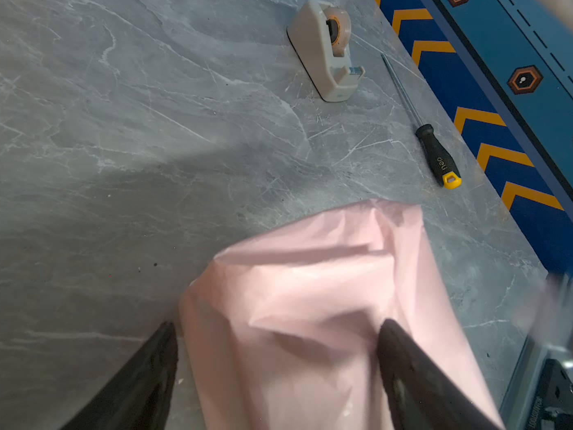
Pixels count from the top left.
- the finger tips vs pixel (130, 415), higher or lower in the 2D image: higher
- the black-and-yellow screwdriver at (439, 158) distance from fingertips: 39.5 centimeters
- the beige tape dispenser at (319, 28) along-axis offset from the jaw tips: 31.5 centimeters
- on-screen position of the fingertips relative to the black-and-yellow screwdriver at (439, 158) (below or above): below
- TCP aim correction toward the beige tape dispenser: right: 5.5 centimeters; up: 9.1 centimeters
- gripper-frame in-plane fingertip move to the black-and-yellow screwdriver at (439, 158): right: 24.0 centimeters; down: 6.6 centimeters
